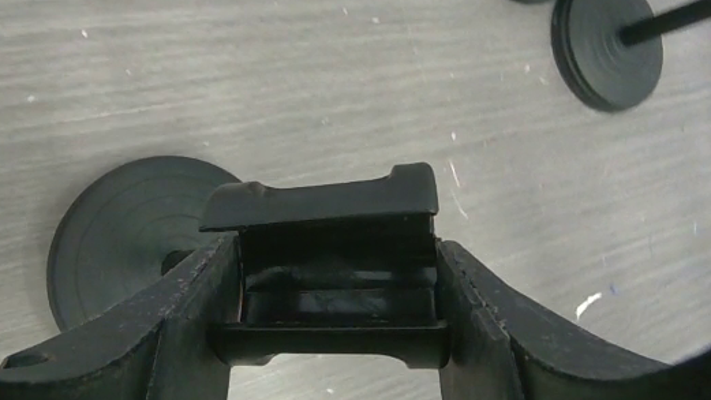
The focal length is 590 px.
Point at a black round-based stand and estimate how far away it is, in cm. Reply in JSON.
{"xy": [122, 236], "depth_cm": 28.9}
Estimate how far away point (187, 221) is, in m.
0.304
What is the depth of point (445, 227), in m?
0.383
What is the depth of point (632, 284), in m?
0.454
